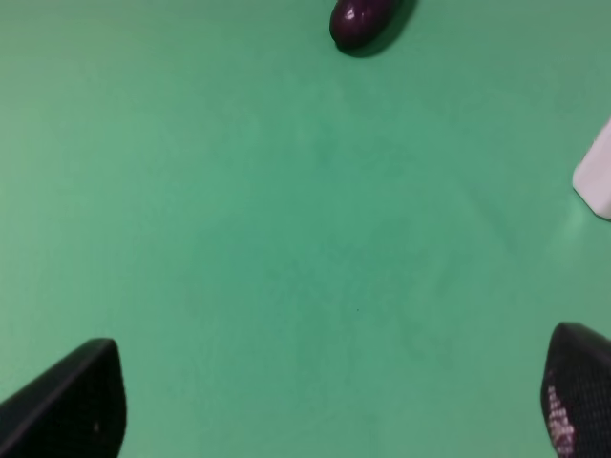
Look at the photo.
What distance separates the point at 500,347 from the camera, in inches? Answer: I'd say 14.2 inches.
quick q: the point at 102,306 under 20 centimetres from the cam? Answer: No.
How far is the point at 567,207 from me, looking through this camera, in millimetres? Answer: Somewhere near 414 millimetres.
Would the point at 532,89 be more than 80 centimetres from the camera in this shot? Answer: No.
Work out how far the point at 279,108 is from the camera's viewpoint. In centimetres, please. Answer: Maybe 46.8 centimetres.
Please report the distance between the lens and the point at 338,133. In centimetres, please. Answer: Looks like 45.4 centimetres.
